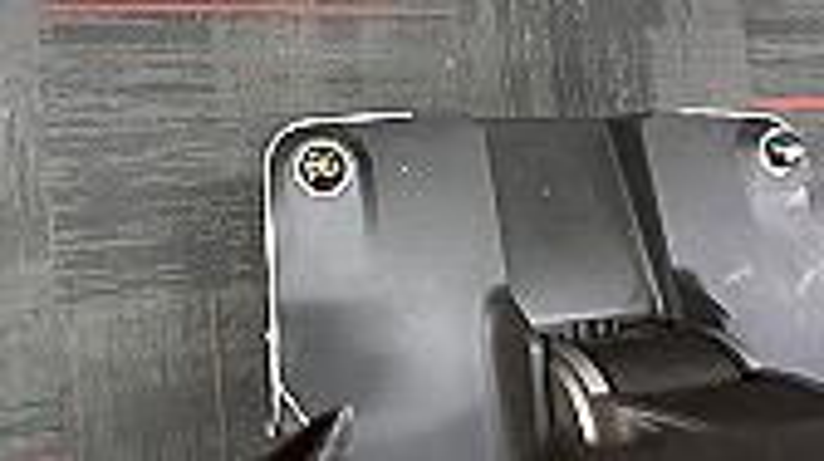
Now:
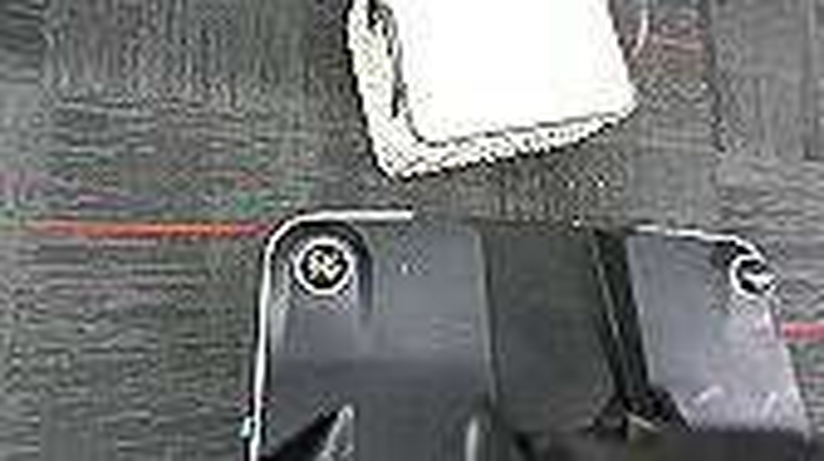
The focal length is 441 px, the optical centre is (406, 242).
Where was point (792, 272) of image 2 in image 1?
out of view
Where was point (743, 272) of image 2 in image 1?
[772, 146]
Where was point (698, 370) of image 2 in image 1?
[726, 252]
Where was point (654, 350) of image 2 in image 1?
[676, 234]
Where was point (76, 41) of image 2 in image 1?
out of view
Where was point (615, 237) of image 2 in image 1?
[630, 123]
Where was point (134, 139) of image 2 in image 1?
[134, 83]
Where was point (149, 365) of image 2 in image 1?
[179, 300]
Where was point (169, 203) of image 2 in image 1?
[176, 143]
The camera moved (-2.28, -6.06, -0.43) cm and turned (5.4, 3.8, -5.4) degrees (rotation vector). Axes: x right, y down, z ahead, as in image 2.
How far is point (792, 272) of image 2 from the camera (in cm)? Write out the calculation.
Same point in image 1: out of view, so can't triangulate
Depth by eye ~ 98.2 cm
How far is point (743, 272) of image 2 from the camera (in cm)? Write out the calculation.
Same point in image 1: (772, 146)
Lens distortion: small
With the camera's turn undone = (772, 146) rotated by (-5.4, -3.8, 5.4) degrees = (726, 224)
Shift in y = 224 - 272 = -48 px
Pixels from centre = 224 - 242 = -18 px
Depth = (focal length * move down - pixels from centre * move ahead) / shift = (441 * (-6.06) - (-18) * (-0.43)) / (-48) = (-2672.46 - 7.74) / (-48) = -2680.2 / (-48) = 55.8 cm
